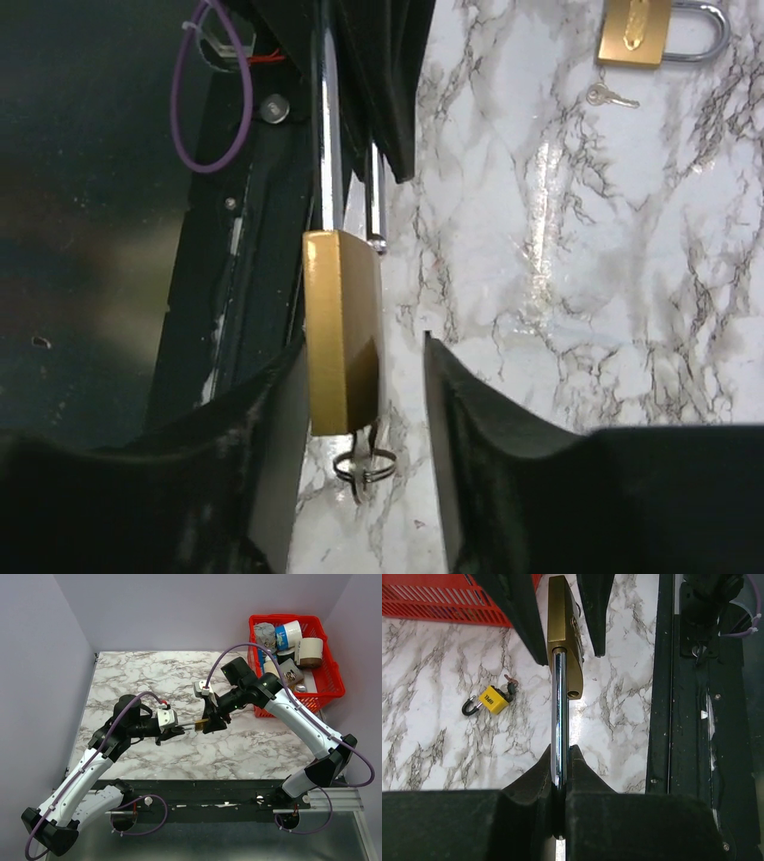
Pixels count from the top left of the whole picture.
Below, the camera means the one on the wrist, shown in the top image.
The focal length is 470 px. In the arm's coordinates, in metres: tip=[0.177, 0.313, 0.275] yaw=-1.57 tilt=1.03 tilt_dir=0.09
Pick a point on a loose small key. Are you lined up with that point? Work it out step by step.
Loose small key: pixel (607, 97)
Going straight down, the gripper lands at: (365, 352)
Gap right in the picture ≈ 0.163 m
Gap up in the picture ≈ 0.219 m
Picture right, in the arm's axes = (cos(yaw), sin(yaw)) = (cos(-1.57), sin(-1.57)) = (0.001, -1.000)
Picture up, in the arm's axes = (-sin(yaw), cos(yaw)) = (1.000, 0.001)
Move = gap right × picture right + gap up × picture up = 0.163 × (0.001, -1.000) + 0.219 × (1.000, 0.001) = (0.219, -0.163) m
Target = tip + move = (0.177, 0.313) + (0.219, -0.163) = (0.396, 0.150) m
Length of the move = √(0.219² + (-0.163)²) = 0.273 m
Lined up (within 0.02 m)? 0.273 ≥ 0.02, so no
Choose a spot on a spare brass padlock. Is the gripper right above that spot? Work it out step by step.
Spare brass padlock: pixel (635, 32)
Going straight down, the gripper lands at: (365, 352)
Gap right in the picture ≈ 0.185 m
Gap up in the picture ≈ 0.266 m
Picture right, in the arm's axes = (cos(yaw), sin(yaw)) = (cos(-1.57), sin(-1.57)) = (0.001, -1.000)
Picture up, in the arm's axes = (-sin(yaw), cos(yaw)) = (1.000, 0.001)
Move = gap right × picture right + gap up × picture up = 0.185 × (0.001, -1.000) + 0.266 × (1.000, 0.001) = (0.266, -0.185) m
Target = tip + move = (0.177, 0.313) + (0.266, -0.185) = (0.443, 0.128) m
Length of the move = √(0.266² + (-0.185)²) = 0.324 m
Lined up (within 0.02 m)? 0.324 ≥ 0.02, so no
